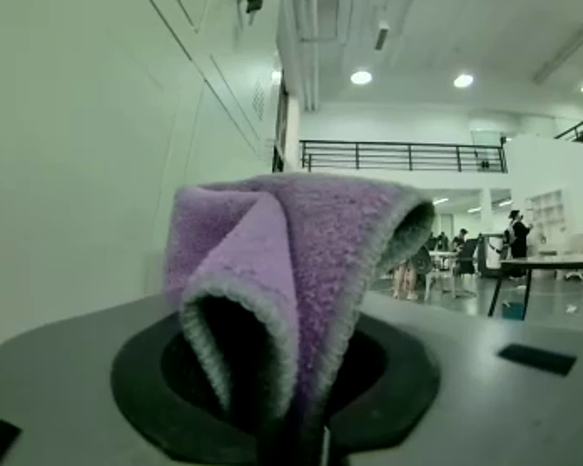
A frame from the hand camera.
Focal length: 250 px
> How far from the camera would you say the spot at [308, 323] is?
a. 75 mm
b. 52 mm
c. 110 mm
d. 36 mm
a.
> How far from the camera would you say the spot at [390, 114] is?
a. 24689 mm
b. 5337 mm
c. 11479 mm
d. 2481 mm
b.
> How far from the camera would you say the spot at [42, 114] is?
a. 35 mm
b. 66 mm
b.
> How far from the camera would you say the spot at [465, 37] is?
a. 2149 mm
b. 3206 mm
b.
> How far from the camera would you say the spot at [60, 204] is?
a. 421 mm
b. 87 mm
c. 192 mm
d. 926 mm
b.
